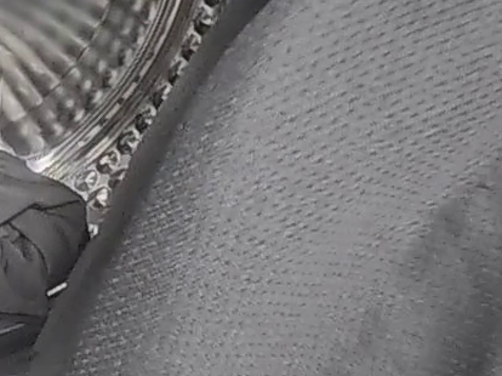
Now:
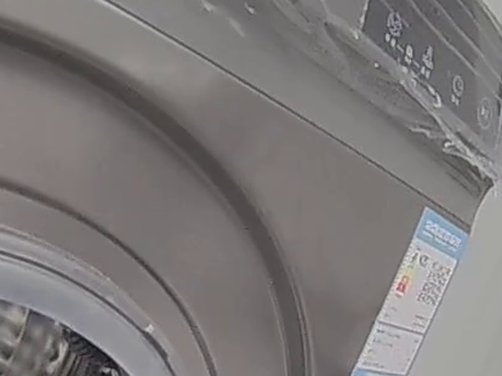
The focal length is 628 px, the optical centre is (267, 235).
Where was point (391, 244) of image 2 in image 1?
out of view
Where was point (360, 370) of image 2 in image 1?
hidden
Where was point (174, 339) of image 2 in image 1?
out of view
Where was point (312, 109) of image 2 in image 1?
out of view
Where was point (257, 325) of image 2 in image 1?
out of view
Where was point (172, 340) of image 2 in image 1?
out of view
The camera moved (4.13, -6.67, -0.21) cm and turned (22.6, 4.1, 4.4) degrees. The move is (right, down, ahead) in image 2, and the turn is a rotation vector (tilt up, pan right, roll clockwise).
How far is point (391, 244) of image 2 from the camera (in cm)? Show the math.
Same point in image 1: out of view, so can't triangulate
Depth by eye ~ 35.3 cm
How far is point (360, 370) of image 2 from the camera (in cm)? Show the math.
Same point in image 1: hidden, so can't triangulate
Depth by eye ~ 37.6 cm
